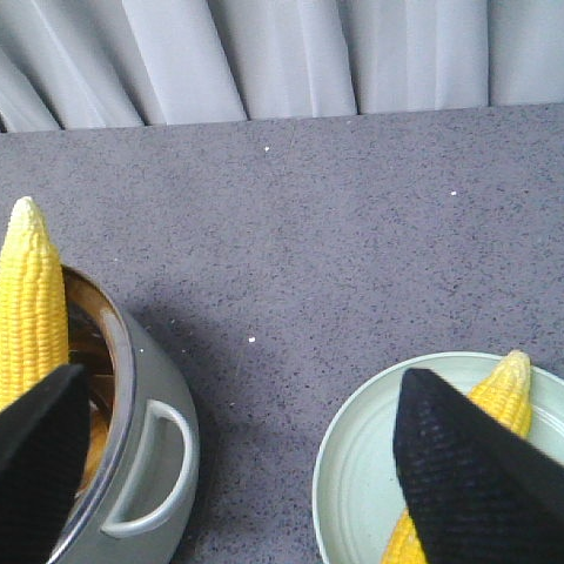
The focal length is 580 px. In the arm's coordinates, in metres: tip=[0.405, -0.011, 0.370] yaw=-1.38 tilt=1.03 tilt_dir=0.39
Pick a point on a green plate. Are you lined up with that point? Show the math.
Green plate: pixel (357, 498)
Going straight down, the gripper lands: below the picture
Offset right in the picture ≈ -0.008 m
Offset up in the picture ≈ 0.054 m
Picture right, in the arm's axes = (cos(yaw), sin(yaw)) = (cos(-1.38), sin(-1.38)) = (0.190, -0.982)
Picture up, in the arm's axes = (-sin(yaw), cos(yaw)) = (0.982, 0.190)
Move = offset right × picture right + offset up × picture up = -0.008 × (0.190, -0.982) + 0.054 × (0.982, 0.190) = (0.052, 0.018) m
Target = tip + move = (0.405, -0.011) + (0.052, 0.018) = (0.457, 0.007) m
Distance to move = √(0.052² + 0.018²) = 0.055 m
Lined up (within 0.02 m)? 0.055 ≥ 0.02, so no
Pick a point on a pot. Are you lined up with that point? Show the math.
Pot: pixel (131, 514)
Going straight down, the gripper lands: below the picture
Offset right in the picture ≈ -0.120 m
Offset up in the picture ≈ 0.029 m
Picture right, in the arm's axes = (cos(yaw), sin(yaw)) = (cos(-1.38), sin(-1.38)) = (0.190, -0.982)
Picture up, in the arm's axes = (-sin(yaw), cos(yaw)) = (0.982, 0.190)
Move = offset right × picture right + offset up × picture up = -0.120 × (0.190, -0.982) + 0.029 × (0.982, 0.190) = (0.006, 0.123) m
Target = tip + move = (0.405, -0.011) + (0.006, 0.123) = (0.411, 0.112) m
Distance to move = √(0.006² + 0.123²) = 0.123 m
Lined up (within 0.02 m)? 0.123 ≥ 0.02, so no
